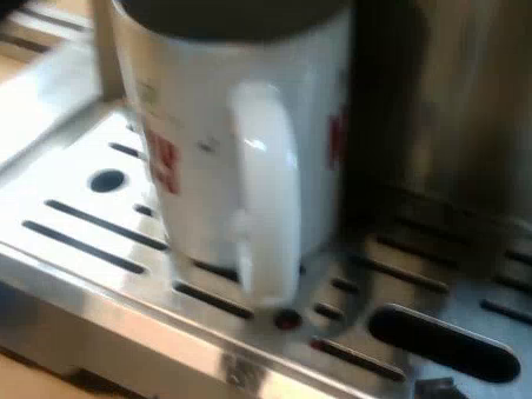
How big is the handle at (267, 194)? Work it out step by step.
True size ≈ 7.2 cm
Edges: (262, 83), (272, 306)
Apparent size = √((272 - 262)² + (306 - 83)²) = 223 px
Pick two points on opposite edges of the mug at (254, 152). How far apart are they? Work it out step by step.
True size ≈ 7.4 cm
Edges: (149, 150), (341, 155)
Apparent size = √((341 - 149)² + (155 - 150)²) = 192 px
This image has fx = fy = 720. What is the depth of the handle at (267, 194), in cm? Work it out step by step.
Distance from the camera = focal length × true size / apparent size = 720 × 7.2 / 223 = 23.2 cm
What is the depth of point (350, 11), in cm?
24.5
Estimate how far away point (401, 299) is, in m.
0.285
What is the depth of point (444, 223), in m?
0.315
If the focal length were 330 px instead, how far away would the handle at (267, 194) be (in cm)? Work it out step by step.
Distance from the camera = focal length × true size / apparent size = 330 × 7.2 / 223 = 10.7 cm
